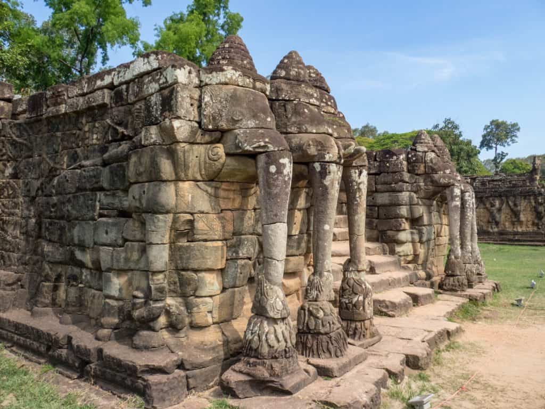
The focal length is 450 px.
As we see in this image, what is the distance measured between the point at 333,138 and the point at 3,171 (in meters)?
5.43

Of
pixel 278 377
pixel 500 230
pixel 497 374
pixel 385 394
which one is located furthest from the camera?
pixel 500 230

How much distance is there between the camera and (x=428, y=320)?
25.7 ft

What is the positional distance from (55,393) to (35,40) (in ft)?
67.9

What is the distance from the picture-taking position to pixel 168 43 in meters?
21.5

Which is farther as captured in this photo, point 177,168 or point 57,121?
point 57,121

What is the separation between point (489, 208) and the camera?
1179 inches

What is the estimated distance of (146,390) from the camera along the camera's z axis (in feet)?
13.3

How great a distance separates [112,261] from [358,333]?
324cm

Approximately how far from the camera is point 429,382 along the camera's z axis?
5609mm

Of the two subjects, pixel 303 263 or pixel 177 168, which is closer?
pixel 177 168

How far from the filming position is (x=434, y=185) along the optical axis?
35.4 ft

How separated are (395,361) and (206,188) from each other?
3.14m

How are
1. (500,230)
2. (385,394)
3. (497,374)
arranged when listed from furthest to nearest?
1. (500,230)
2. (497,374)
3. (385,394)

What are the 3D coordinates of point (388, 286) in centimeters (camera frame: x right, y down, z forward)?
(238, 168, 916)

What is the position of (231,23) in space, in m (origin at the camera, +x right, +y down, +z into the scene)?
(-2.34, -10.39, 25.64)

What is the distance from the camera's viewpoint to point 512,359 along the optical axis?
6586 millimetres

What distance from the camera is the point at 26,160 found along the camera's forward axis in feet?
23.0

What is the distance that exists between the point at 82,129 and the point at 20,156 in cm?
184

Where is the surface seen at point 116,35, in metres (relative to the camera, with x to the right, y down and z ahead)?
(-7.79, -8.40, 22.23)

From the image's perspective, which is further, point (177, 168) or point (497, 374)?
point (497, 374)

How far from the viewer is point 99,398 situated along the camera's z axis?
4.37m

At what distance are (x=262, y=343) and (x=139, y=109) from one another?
9.48ft
